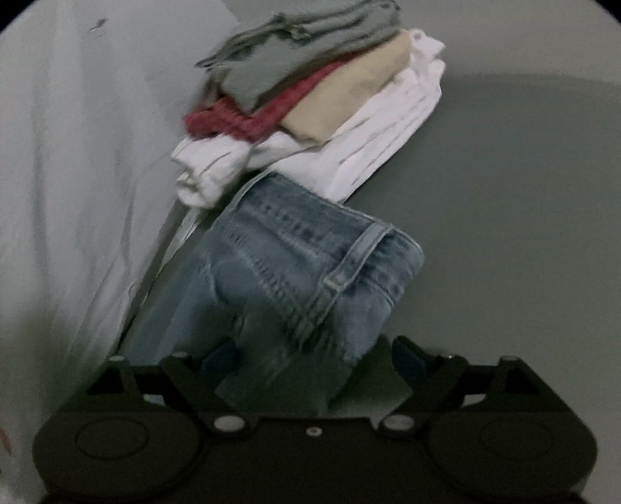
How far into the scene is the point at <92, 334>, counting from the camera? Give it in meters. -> I'd say 0.296 m.
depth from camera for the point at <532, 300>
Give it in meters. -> Around 0.106 m.
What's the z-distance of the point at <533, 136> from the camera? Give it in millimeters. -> Depth: 154 mm.
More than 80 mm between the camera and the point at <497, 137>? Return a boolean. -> true
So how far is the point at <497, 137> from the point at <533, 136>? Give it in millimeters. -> That's roughly 31 mm.
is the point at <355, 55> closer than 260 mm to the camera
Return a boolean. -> true
